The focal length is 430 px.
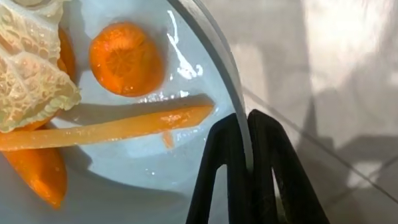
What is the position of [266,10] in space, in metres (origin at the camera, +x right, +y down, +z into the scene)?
(0.083, -0.125, 0.538)

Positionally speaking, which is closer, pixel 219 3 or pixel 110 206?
pixel 110 206

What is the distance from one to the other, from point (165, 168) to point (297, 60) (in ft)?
1.44

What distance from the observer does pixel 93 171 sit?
0.527ft

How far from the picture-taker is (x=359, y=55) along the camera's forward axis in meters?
0.53

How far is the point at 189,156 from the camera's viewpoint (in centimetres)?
15.1

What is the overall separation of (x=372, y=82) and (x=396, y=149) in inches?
4.40

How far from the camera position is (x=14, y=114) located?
0.14 meters

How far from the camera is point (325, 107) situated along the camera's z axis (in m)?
0.58

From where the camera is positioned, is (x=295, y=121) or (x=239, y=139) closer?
(x=239, y=139)

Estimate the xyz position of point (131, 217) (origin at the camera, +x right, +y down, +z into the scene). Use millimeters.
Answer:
(-24, 38, 154)

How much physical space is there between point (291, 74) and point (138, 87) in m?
0.46

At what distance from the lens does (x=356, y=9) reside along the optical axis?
507 mm

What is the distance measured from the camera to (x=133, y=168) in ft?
0.52

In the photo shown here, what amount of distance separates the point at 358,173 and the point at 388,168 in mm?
42

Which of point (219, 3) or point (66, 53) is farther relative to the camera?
point (219, 3)

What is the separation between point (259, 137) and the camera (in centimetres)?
11.3
